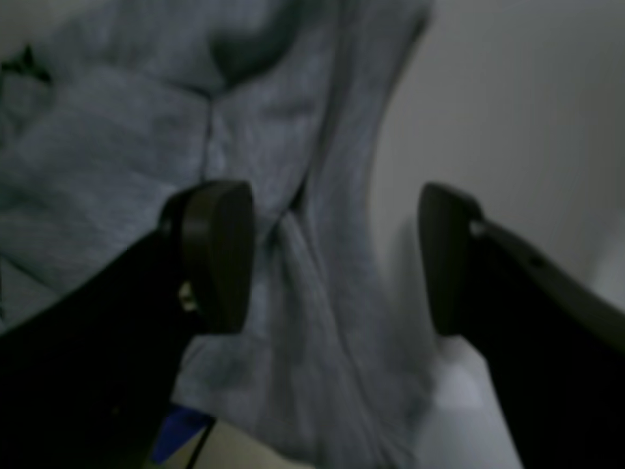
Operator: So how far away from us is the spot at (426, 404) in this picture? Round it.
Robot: about 13 centimetres
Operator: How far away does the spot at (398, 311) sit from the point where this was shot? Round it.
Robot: about 13 centimetres
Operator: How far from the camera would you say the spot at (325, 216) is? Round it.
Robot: about 13 centimetres
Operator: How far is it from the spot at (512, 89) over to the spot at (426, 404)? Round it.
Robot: about 11 centimetres
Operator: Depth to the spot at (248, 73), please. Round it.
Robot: about 13 centimetres
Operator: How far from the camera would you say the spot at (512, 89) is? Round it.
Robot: about 11 centimetres
